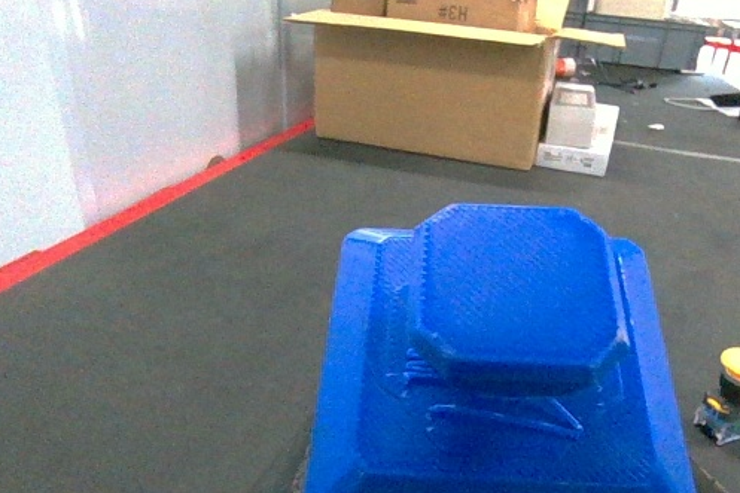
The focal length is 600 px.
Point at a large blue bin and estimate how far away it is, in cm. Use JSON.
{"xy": [499, 471], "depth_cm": 6.6}
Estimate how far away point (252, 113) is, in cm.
121.2
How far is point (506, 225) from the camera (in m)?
0.07
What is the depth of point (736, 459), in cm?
50.3
